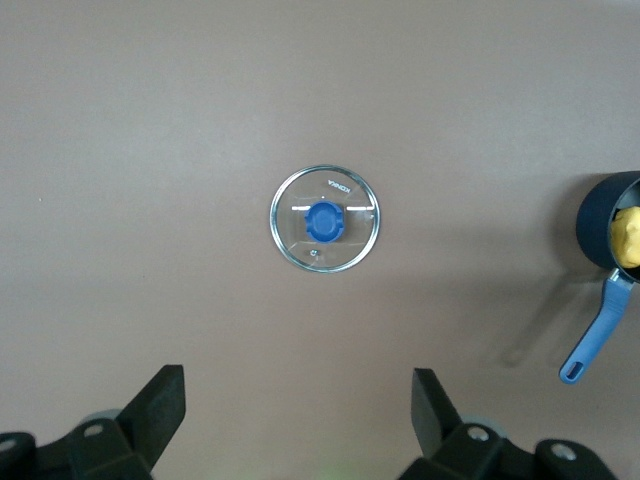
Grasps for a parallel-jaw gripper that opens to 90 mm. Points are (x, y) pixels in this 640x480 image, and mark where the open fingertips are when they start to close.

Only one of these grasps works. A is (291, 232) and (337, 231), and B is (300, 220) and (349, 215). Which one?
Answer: B

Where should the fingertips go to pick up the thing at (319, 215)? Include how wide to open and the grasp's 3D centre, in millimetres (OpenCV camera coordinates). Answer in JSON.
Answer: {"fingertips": [[300, 217], [349, 224]], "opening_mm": 77, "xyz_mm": [3, -36, 601]}

